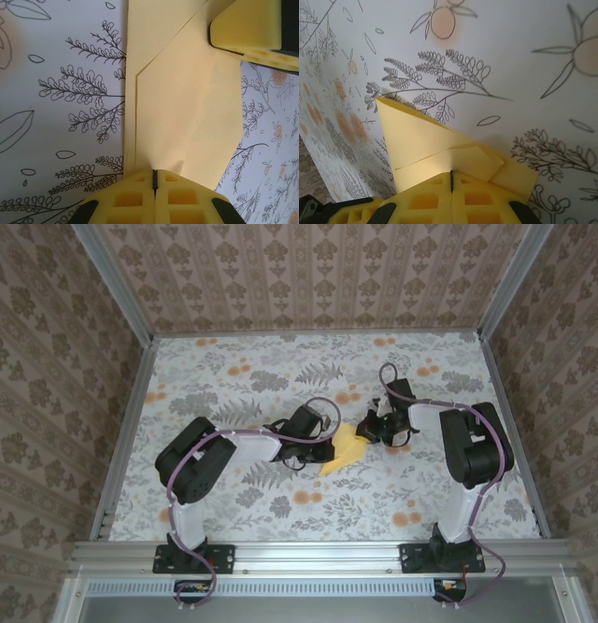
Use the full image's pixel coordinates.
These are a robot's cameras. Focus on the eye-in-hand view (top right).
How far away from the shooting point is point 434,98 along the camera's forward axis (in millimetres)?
82

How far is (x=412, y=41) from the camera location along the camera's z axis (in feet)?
0.255

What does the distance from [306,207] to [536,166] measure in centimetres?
20.9

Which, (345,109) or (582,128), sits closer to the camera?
(582,128)

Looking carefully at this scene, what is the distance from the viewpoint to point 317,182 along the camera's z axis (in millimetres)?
664

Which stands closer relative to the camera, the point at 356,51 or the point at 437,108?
the point at 437,108

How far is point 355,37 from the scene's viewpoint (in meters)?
0.109

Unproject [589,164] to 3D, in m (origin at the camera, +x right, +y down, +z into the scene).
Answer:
(0.038, 0.014, 0.050)

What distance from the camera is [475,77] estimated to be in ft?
0.209

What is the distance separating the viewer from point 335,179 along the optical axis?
0.399 m

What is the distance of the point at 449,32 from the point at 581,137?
52mm

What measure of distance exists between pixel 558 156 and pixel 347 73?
0.143 m

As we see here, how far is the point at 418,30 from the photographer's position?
0.241 ft

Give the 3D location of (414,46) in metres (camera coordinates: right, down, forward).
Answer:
(-0.015, -0.028, 0.078)

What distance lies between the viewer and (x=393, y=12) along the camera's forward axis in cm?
7.9

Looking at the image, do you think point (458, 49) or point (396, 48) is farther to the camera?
point (396, 48)

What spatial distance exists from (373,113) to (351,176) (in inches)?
7.56
